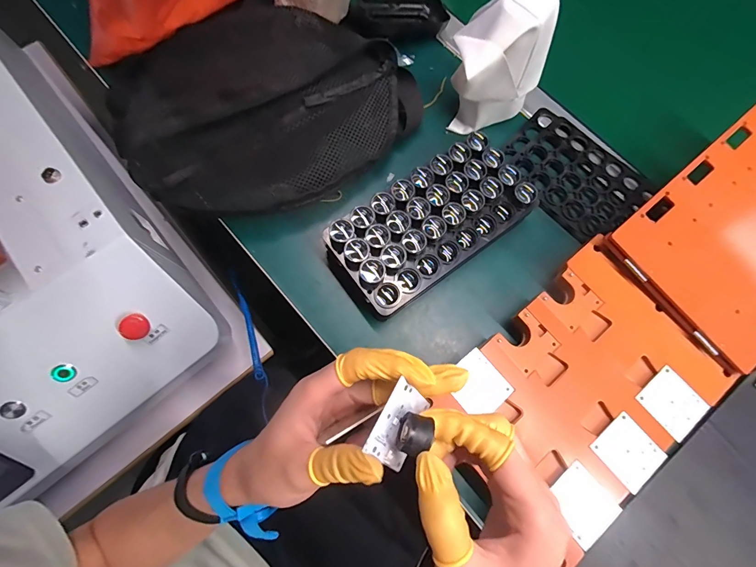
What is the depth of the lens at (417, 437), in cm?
19.6
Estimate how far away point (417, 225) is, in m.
0.33
